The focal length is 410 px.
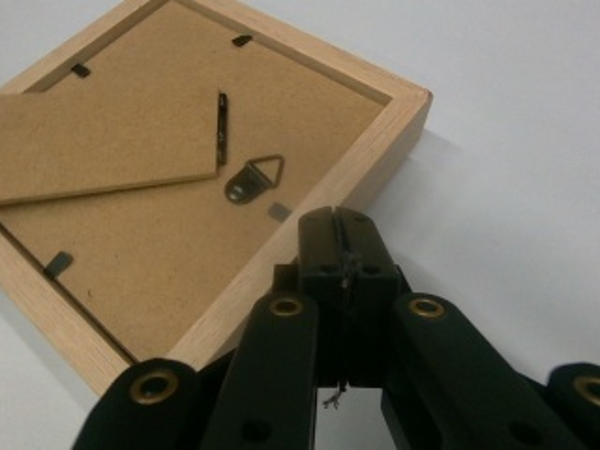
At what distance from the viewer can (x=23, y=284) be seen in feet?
0.309

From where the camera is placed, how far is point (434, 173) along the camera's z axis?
0.146 meters

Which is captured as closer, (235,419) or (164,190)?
(235,419)

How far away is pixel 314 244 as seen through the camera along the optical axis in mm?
80

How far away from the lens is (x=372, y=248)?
0.258 ft

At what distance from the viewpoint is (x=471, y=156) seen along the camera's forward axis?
149 millimetres

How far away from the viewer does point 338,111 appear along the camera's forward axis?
0.128 meters

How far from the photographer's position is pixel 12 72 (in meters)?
0.183

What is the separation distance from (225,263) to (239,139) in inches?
1.63

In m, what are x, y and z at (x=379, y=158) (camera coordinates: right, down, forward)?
(0.021, -0.017, 0.107)

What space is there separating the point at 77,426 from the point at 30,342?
32mm

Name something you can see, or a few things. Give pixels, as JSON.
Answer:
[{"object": "small metal hanger", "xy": [257, 179]}]

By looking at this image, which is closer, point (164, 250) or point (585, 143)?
point (164, 250)

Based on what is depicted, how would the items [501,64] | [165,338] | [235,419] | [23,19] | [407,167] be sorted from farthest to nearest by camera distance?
[23,19] → [501,64] → [407,167] → [165,338] → [235,419]

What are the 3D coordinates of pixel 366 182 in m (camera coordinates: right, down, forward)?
(0.018, -0.011, 0.110)

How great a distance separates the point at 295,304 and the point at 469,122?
12.1cm

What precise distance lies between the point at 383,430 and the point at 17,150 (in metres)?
0.129

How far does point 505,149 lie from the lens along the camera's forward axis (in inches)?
5.90
